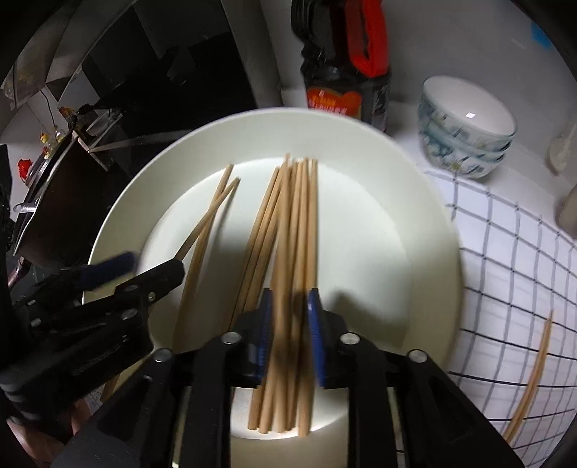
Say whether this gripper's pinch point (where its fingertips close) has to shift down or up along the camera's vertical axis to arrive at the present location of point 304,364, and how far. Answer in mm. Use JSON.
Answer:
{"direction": "down", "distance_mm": 43}

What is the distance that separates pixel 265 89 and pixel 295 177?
174 mm

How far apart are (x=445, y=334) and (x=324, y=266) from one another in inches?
3.97

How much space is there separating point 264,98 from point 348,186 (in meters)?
0.195

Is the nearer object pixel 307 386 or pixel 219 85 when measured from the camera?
pixel 307 386

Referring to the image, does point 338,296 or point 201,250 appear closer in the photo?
point 338,296

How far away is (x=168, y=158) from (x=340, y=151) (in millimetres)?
173

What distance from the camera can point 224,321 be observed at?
0.160m

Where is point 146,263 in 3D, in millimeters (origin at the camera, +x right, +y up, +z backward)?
(-151, -19, -200)

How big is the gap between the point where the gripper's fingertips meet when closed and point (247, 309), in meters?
0.043

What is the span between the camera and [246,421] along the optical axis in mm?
122

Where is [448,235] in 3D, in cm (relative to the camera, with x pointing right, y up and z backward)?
(9.0, 0.6, -10.3)

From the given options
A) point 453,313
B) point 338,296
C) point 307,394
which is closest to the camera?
point 453,313

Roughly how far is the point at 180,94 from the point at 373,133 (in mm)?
312

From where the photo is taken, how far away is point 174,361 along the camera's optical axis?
6.2 centimetres

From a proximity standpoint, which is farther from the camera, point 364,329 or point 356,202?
point 356,202

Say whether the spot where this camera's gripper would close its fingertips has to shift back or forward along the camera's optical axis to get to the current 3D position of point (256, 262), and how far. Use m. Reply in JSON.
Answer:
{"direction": "forward", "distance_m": 0.044}

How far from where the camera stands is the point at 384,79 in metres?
0.160

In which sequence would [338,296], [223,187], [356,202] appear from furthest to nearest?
[223,187] → [356,202] → [338,296]

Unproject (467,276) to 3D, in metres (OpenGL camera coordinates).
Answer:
(0.168, -0.029, -0.158)

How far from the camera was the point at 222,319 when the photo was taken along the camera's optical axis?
0.162 meters

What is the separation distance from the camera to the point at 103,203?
211 millimetres

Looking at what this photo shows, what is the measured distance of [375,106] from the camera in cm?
18.5

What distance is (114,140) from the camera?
1.530 feet

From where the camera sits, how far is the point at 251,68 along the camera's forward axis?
21.5cm

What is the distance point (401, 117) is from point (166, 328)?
378 mm

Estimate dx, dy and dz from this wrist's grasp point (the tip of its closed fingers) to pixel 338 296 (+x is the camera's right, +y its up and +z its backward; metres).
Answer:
(0.034, 0.000, -0.025)
